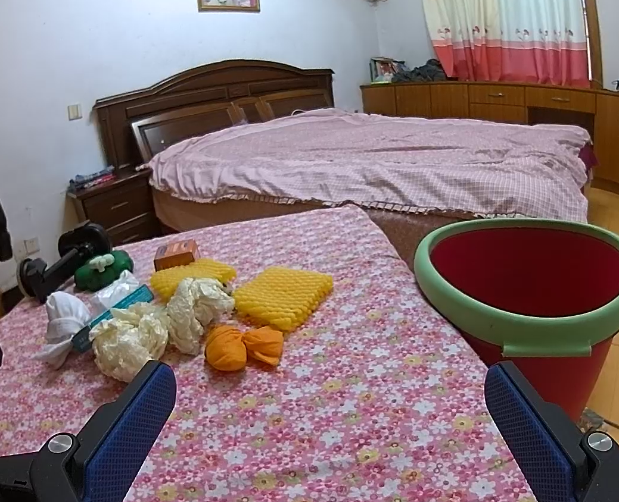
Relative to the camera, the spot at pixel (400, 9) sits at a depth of 315 centimeters.
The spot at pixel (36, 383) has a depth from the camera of 27 centimeters.
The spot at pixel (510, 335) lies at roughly 25 centimeters from the camera.
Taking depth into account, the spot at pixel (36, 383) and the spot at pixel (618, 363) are 132 centimeters apart.
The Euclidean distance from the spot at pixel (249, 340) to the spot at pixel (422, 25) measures 380 centimeters.
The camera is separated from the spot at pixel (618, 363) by 78 centimeters.
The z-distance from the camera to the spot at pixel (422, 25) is 306 centimeters.
